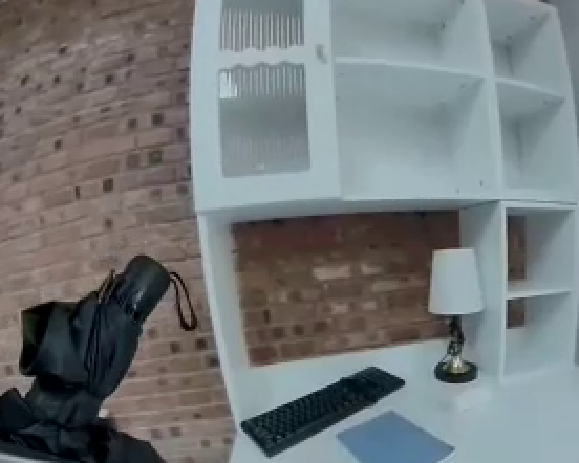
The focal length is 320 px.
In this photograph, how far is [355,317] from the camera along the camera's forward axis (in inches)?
38.55

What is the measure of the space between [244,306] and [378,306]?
16.81 inches

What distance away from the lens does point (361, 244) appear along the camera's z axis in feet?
3.254

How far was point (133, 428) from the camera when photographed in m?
0.968

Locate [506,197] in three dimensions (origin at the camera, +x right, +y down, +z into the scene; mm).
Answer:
(528, -113, 689)

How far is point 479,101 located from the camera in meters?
0.748

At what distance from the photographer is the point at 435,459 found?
0.414m

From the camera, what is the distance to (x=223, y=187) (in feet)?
2.249

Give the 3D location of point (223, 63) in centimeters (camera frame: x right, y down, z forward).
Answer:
(-15.1, -36.0, 70.3)

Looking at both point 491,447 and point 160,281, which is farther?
point 491,447

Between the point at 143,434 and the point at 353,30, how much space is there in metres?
1.475

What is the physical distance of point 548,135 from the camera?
2.575 feet

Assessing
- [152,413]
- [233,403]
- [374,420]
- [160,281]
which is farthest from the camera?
[152,413]

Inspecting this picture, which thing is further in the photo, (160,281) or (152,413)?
(152,413)

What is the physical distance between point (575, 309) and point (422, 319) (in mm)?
503

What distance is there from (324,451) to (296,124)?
67.9 cm

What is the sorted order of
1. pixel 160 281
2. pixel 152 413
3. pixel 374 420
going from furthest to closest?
pixel 152 413, pixel 374 420, pixel 160 281

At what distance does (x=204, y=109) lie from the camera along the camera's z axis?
2.289 feet

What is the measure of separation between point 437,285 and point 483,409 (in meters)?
0.347

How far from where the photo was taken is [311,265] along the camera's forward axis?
0.992 metres

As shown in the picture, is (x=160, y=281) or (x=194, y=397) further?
(x=194, y=397)

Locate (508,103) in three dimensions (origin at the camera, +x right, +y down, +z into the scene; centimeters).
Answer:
(61.9, -42.9, 81.9)

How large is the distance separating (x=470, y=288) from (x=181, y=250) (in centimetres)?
84.5
